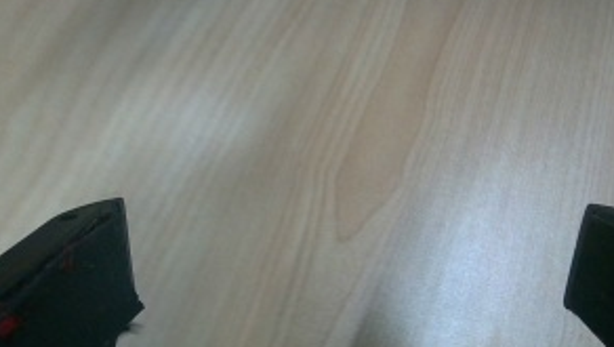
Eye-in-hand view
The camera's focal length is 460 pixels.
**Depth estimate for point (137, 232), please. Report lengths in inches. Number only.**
6.1

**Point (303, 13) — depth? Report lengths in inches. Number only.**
8.0

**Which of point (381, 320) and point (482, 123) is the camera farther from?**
point (482, 123)

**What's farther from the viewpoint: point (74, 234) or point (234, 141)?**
point (234, 141)

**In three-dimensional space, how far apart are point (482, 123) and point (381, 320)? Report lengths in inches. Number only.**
3.6

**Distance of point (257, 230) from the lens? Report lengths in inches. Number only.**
6.2

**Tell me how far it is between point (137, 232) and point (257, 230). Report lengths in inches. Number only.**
1.6

